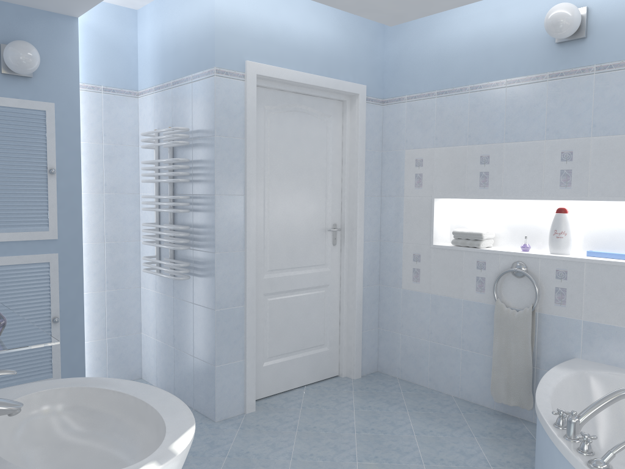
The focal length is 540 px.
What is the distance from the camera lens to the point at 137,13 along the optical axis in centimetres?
374

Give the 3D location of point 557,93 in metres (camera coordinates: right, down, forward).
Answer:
(1.38, -0.79, 3.04)

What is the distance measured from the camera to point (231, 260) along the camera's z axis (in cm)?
319

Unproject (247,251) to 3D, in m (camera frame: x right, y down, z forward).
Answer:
(-0.39, 0.10, 3.24)

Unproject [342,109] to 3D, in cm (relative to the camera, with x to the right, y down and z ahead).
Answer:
(21, -90, 387)

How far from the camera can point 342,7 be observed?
3.06 metres

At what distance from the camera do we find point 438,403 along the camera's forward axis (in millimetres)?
3513

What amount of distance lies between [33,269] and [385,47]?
2.79 meters

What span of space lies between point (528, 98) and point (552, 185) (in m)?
0.53

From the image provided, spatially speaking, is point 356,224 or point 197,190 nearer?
point 197,190

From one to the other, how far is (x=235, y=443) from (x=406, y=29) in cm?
292

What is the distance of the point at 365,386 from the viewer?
3812 millimetres

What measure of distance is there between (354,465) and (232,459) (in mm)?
619

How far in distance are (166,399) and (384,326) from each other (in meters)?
2.91

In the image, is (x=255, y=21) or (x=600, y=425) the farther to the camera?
(x=255, y=21)

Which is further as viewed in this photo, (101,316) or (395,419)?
(101,316)

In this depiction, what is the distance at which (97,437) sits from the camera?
135 cm

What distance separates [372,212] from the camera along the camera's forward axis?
399 centimetres

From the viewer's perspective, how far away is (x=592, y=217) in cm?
311

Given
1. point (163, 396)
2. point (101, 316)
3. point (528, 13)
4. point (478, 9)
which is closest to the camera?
point (163, 396)

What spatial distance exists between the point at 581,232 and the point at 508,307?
2.00ft

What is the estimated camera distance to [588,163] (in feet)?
9.64

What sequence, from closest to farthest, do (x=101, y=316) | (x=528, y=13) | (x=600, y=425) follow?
(x=600, y=425), (x=528, y=13), (x=101, y=316)
